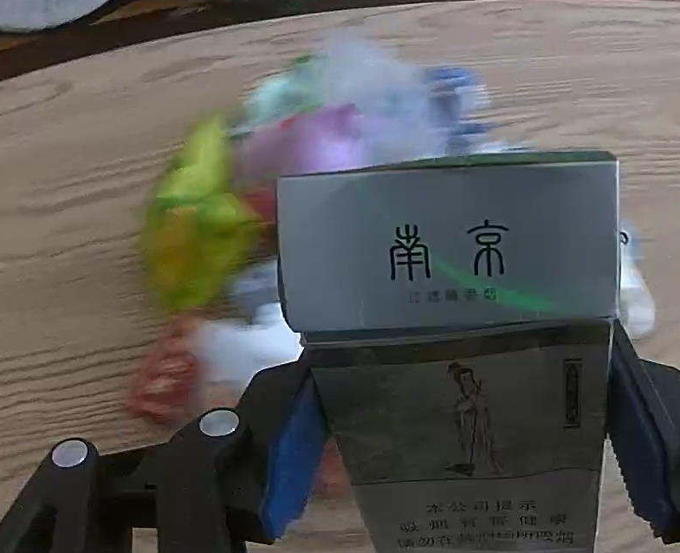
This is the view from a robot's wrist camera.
<question>Please report the distance between the lens and the surface at (x=406, y=440). (in centimeters)</question>
<answer>11</answer>
<question>Along the viewing direction, how far away is the surface at (x=435, y=232)? (in centimeters)</question>
<answer>9</answer>
<question>What's the distance to the surface at (x=629, y=225) from the camera position? (in centimeters)</question>
<answer>27</answer>
<question>Does the camera see the surface at (x=174, y=15) from a shorter distance than the surface at (x=409, y=477)?</question>
<answer>No</answer>
